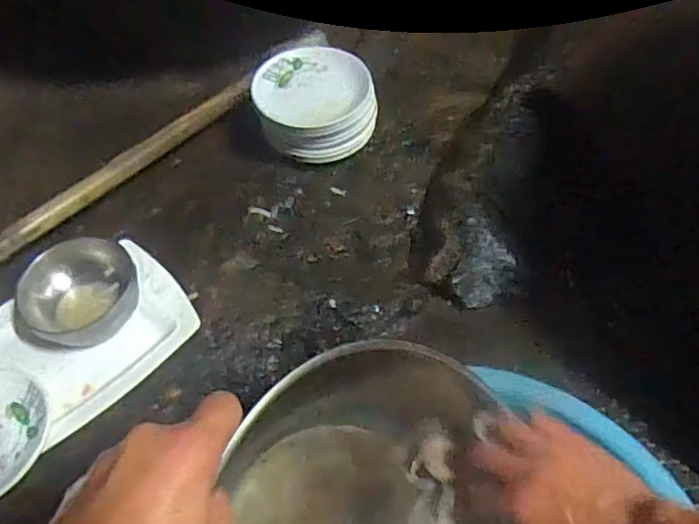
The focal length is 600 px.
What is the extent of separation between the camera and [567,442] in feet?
1.548

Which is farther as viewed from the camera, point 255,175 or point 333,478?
point 255,175

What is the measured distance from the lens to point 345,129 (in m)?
0.755

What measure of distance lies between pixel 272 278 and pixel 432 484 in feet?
0.957

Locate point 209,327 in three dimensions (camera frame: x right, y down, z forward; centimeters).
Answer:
(-15.0, 7.0, 65.1)

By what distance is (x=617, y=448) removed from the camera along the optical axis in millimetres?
482

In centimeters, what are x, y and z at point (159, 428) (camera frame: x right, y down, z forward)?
(-9.5, 8.3, 30.5)

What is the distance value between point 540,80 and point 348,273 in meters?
0.374

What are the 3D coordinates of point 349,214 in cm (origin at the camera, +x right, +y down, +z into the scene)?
(0.1, -6.1, 77.4)

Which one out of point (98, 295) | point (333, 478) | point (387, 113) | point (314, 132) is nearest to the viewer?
point (333, 478)

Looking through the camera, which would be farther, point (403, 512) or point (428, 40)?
point (428, 40)

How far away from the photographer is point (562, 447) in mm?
469

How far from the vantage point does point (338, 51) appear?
0.791 m

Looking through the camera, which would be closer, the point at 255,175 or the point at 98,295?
the point at 98,295

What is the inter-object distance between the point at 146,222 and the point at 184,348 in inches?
6.99

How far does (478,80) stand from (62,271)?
0.589 m

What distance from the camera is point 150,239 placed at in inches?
27.69

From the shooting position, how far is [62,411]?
591 millimetres

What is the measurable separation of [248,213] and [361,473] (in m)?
0.355

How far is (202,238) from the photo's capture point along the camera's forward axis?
0.705 meters

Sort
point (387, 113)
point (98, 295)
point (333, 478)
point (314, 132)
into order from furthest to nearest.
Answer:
point (387, 113)
point (314, 132)
point (98, 295)
point (333, 478)

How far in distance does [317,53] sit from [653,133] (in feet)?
1.404

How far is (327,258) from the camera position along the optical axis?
732 mm
